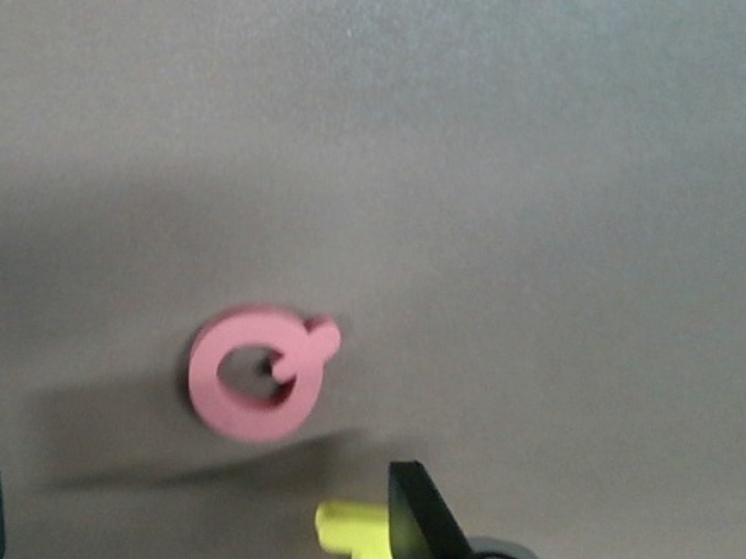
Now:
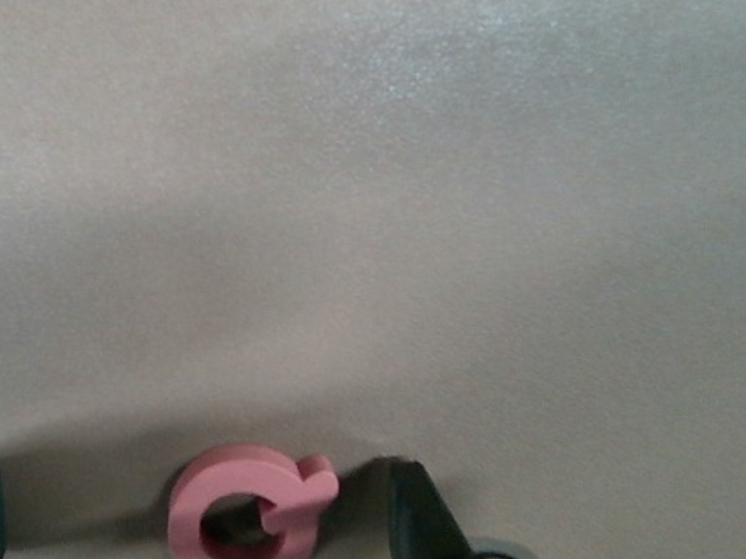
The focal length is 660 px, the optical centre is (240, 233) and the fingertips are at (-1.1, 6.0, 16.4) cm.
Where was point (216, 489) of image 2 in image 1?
[231, 341]
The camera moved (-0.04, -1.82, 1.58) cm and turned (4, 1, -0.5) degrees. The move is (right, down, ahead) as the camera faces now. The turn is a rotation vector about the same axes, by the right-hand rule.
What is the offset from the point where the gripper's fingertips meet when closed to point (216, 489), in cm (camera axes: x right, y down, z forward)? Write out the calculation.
Match in image 1: (231, 341)
Lens distortion: small
Corrected for the turn = (231, 341) rotated by (-4, -1, 0.5) degrees = (218, 389)
Parallax in y = 389 - 489 = -100 px
Pixels from centre = 389 - 233 = 156 px
Depth = (focal length · move down - pixels from centre · move ahead) / parallax = (660 · (-1.82) - 156 · 1.58) / (-100) = (-1201.2 - 246.48) / (-100) = -1447.68 / (-100) = 14.5 cm
Right of the camera = (x - centre x) · depth / focal length = (216 - 240) · 14.5 / 660 = -0.5 cm
Down from the camera = (y - centre y) · depth / focal length = (489 - 233) · 14.5 / 660 = 5.6 cm
From the fingertips = (right, down, depth) - fingertips = (-0.5, 5.6, 14.5) - (-1.1, 6.0, 16.4) = (0.6, -0.4, -1.9) cm
Between the fingers? yes
